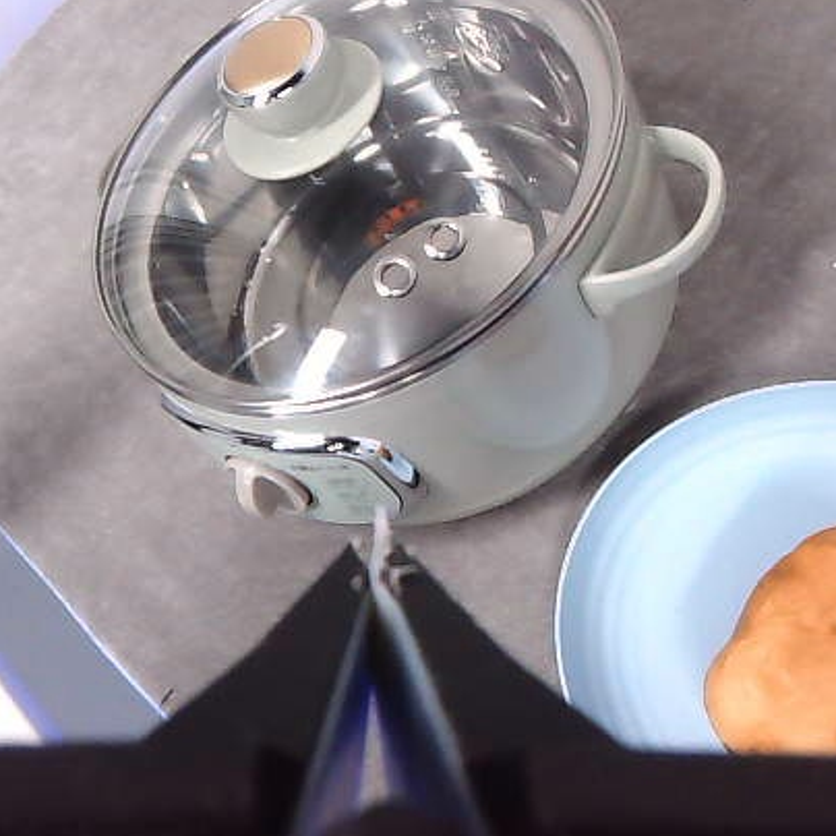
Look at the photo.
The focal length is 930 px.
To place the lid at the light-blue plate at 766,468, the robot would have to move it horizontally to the right in the image.
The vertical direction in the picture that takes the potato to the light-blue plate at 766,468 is up.
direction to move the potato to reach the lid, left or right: left
